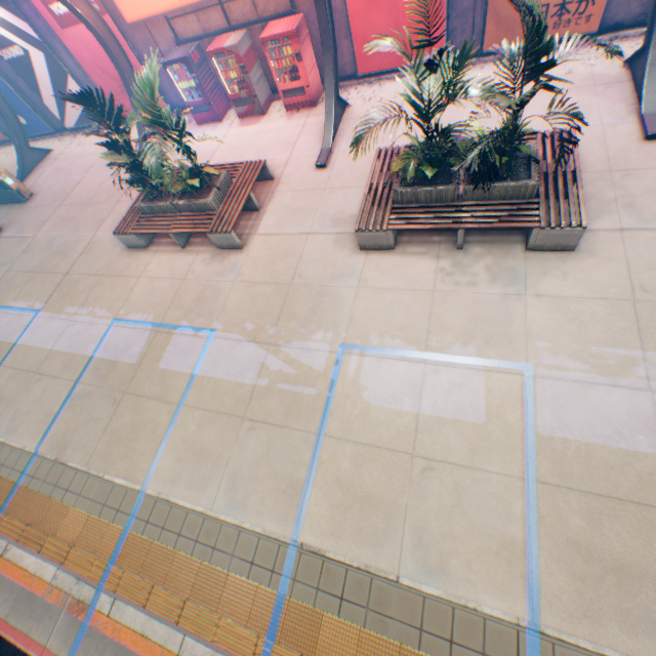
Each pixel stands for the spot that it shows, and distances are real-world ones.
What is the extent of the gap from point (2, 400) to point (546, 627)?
11.3 meters

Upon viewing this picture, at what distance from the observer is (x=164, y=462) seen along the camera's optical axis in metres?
5.96

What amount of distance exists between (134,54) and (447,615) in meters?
17.2

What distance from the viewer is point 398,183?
21.5 feet

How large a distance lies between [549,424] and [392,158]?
649cm

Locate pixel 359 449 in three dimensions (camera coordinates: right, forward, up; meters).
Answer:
(0.49, 5.17, -1.92)

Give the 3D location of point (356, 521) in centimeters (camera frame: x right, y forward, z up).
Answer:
(40, 470, -277)

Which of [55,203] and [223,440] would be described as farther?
[55,203]

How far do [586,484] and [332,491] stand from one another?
3377mm

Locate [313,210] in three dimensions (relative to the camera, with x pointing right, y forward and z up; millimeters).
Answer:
(-374, 8250, 2952)

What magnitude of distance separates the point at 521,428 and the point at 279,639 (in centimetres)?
433

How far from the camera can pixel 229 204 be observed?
27.1ft

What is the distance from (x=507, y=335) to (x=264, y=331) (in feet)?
14.8

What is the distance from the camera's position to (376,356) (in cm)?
586

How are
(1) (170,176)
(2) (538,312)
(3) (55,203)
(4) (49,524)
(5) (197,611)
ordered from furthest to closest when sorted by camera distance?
(3) (55,203)
(1) (170,176)
(4) (49,524)
(2) (538,312)
(5) (197,611)

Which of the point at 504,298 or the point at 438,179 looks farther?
the point at 438,179

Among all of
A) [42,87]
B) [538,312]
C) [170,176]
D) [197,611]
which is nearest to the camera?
[197,611]

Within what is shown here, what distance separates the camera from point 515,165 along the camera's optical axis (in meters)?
6.09

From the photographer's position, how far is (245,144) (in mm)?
10766

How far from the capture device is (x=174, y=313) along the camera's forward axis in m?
7.79

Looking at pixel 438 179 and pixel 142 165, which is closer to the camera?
pixel 438 179

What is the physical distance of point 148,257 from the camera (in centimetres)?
915

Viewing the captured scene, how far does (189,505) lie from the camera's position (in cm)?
548
